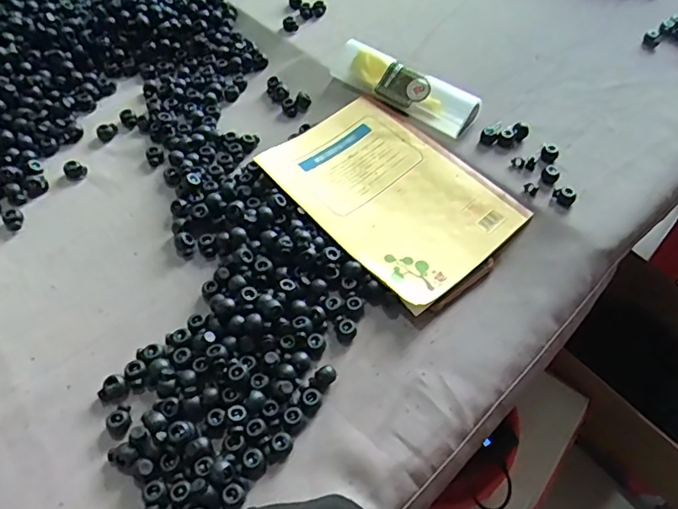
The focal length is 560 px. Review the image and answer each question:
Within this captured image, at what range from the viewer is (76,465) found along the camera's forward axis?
36.6 centimetres

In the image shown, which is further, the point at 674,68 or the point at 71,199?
the point at 674,68

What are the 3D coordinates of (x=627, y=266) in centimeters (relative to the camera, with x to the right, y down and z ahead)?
(46.1, 2.0, 87.6)

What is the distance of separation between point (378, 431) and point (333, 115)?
12.28 inches

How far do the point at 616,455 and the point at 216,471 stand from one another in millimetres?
697

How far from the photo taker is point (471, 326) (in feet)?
1.408

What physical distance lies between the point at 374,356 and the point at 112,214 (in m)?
0.264

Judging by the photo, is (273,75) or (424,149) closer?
(424,149)

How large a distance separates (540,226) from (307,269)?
0.659 feet

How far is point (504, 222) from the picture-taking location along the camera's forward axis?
1.531 ft

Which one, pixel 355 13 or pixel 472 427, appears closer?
pixel 472 427

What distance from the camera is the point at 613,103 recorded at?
566mm

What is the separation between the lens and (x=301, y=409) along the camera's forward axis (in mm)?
382

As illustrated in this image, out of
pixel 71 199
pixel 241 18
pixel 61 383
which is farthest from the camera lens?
pixel 241 18

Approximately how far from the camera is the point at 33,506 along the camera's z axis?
349mm

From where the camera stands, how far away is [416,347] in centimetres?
42.0

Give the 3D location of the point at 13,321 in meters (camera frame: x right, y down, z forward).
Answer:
(-0.245, 0.050, 0.428)

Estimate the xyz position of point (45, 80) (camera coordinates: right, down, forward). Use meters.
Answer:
(-0.294, -0.174, 0.569)

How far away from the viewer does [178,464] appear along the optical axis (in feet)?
1.178

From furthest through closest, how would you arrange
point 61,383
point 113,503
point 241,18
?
1. point 241,18
2. point 61,383
3. point 113,503

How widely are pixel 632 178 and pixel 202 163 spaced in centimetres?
39.1

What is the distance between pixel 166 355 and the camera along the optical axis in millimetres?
404

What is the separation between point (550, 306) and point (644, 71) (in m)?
0.338
